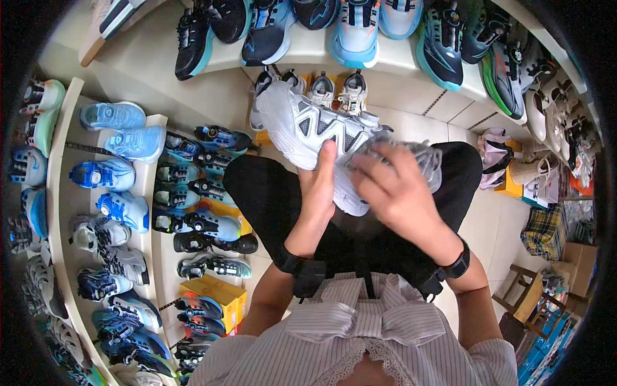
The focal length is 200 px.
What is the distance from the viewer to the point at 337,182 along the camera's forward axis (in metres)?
0.28

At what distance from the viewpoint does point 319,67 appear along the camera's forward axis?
674 millimetres

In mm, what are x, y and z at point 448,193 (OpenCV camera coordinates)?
(346, -9, 393)

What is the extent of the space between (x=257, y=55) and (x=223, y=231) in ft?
2.00

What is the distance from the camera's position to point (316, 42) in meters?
0.33

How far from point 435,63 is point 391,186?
0.930 feet

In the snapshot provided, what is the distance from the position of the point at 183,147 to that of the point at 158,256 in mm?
473

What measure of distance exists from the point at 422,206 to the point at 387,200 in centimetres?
4.6

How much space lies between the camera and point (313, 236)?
10.96 inches

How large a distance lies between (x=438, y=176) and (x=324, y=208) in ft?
0.54

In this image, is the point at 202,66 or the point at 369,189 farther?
the point at 202,66

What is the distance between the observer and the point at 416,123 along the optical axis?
2.786 ft

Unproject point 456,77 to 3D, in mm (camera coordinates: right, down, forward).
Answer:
(274, -220, 232)

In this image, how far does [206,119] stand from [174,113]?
0.13 metres

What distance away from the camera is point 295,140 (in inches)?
9.46

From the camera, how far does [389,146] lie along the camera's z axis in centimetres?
20.1

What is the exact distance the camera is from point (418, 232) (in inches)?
7.99

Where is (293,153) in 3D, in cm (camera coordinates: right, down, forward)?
(-1.7, -5.6, 24.6)

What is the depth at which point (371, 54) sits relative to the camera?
0.27 meters
